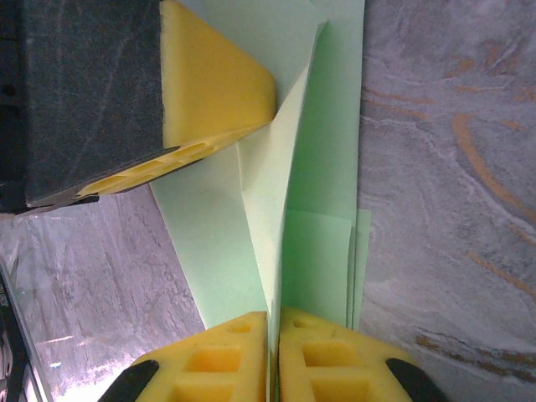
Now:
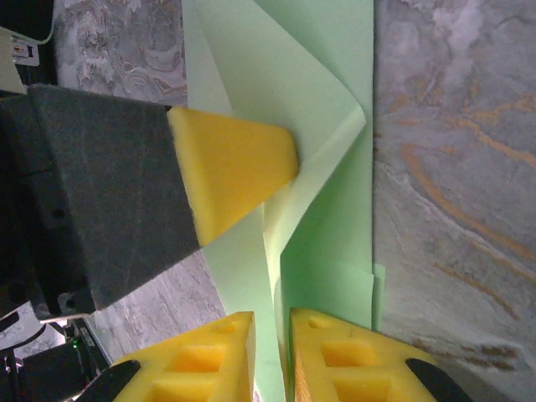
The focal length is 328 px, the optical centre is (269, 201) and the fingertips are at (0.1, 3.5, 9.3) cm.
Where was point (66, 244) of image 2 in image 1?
[11, 129]
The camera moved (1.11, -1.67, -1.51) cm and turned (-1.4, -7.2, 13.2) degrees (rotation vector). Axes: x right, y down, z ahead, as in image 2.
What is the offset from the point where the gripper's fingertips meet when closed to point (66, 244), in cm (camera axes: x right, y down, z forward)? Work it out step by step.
In image 1: (11, 129)
Lens distortion: small
Corrected for the turn = (11, 129) rotated by (1.4, 7.2, -13.2) degrees = (62, 179)
Disparity in y = 179 - 244 = -65 px
Pixels from centre = 179 - 201 = -22 px
Depth = (focal length · move down - pixels from centre · move ahead) / disparity = (328 · (-1.67) - (-22) · (-1.51)) / (-65) = (-547.76 - 33.22) / (-65) = -580.98 / (-65) = 8.9 cm
Right of the camera = (x - centre x) · depth / focal length = (66 - 269) · 8.9 / 328 = -5.5 cm
Down from the camera = (y - centre y) · depth / focal length = (244 - 201) · 8.9 / 328 = 1.2 cm
From the fingertips = (right, down, depth) - fingertips = (-5.5, 1.2, 8.9) - (0.1, 3.5, 9.3) = (-5.6, -2.3, -0.4) cm
Between the fingers? no
